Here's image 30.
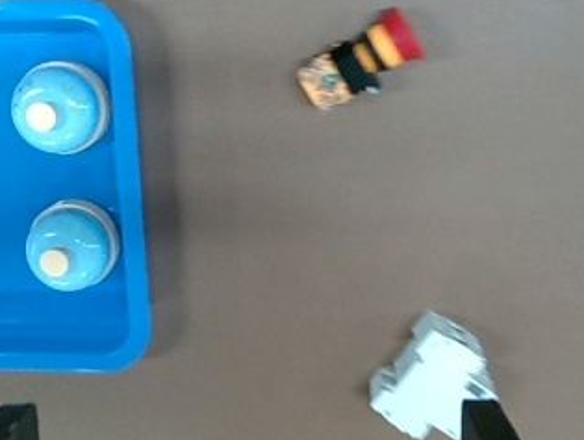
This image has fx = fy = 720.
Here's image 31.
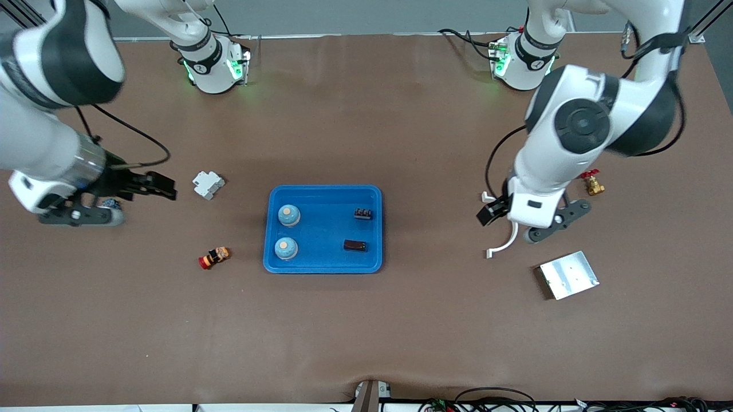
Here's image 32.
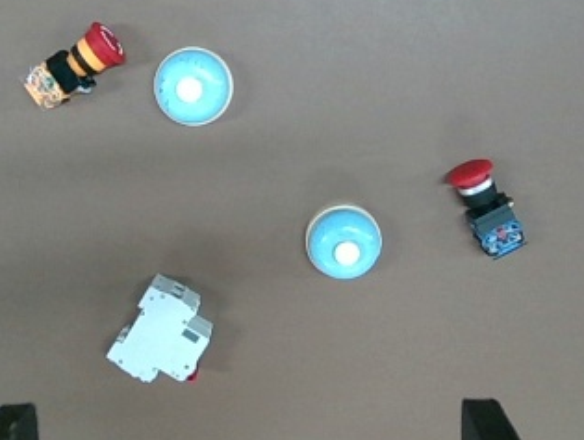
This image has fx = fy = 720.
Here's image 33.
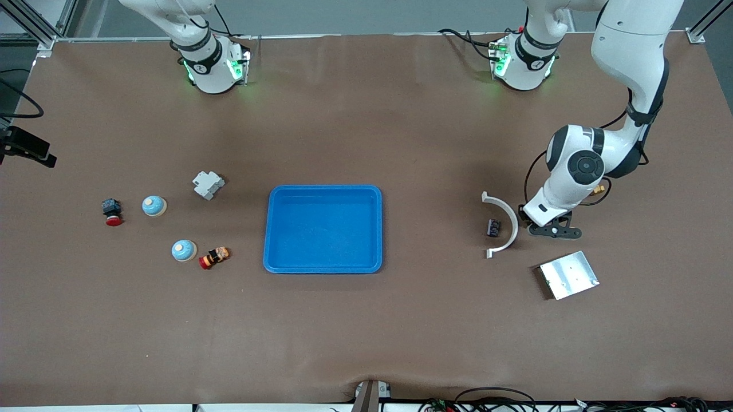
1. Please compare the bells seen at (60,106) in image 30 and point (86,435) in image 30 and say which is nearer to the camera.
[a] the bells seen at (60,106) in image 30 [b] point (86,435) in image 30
[a]
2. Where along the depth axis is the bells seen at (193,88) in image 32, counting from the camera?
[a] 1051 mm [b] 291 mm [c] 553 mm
[c]
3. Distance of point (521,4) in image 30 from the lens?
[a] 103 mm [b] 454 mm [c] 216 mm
[b]
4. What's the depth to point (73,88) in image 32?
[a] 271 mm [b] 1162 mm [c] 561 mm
[c]
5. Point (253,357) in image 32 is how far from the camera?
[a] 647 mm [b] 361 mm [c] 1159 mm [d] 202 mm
[a]
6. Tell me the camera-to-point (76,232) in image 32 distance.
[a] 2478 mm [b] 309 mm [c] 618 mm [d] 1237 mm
[c]
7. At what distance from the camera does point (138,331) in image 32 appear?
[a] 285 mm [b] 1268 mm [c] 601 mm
[c]
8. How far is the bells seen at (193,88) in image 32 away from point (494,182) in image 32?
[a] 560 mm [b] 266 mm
[b]
